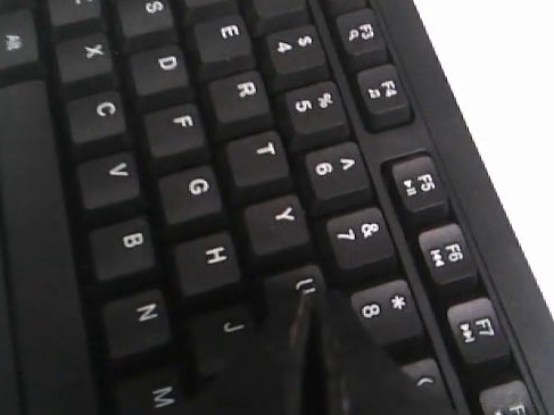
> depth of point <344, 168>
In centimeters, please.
Approximately 14.5cm
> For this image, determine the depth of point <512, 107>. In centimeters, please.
Approximately 17.5cm
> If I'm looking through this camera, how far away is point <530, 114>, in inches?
Approximately 6.8in
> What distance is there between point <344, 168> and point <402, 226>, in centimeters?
Approximately 2.1cm
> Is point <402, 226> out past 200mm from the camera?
No
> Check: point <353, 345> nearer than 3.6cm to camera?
No
